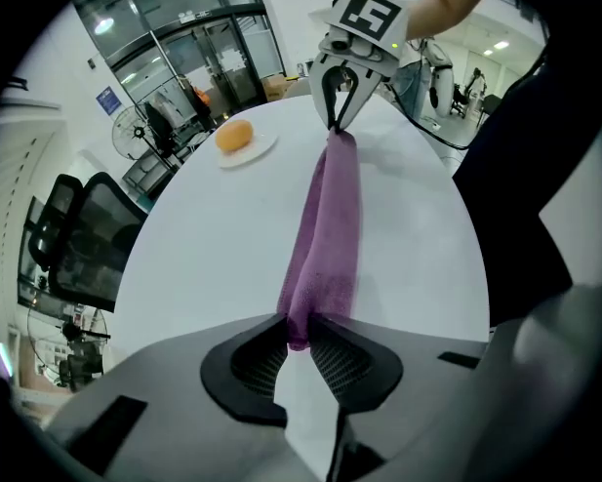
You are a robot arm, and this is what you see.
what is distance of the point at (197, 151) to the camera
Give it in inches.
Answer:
15.9 inches from the camera.
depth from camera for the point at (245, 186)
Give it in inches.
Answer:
It's 9.2 inches away.
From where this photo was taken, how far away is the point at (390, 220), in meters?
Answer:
It's 0.156 meters away.
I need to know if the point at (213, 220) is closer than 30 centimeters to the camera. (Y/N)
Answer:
Y
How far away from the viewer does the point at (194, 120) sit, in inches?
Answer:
I'd estimate 82.5 inches.
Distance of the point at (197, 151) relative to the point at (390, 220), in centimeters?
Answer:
About 60.3 centimeters apart.
